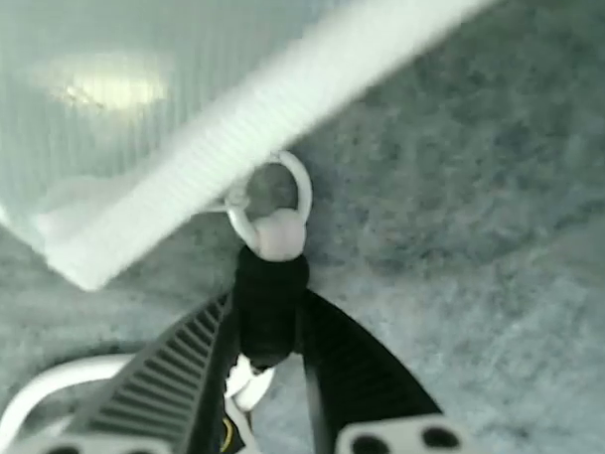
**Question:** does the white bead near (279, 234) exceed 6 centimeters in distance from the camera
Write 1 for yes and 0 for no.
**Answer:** 1

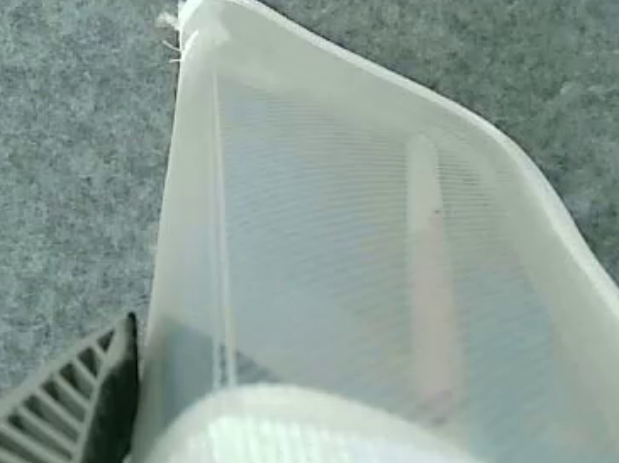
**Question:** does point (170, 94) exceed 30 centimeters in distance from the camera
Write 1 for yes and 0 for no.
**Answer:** 0

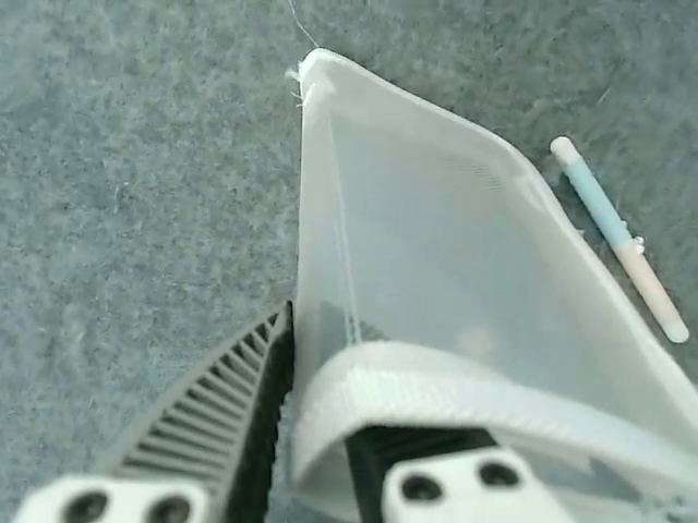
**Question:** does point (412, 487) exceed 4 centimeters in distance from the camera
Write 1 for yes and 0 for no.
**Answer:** 1

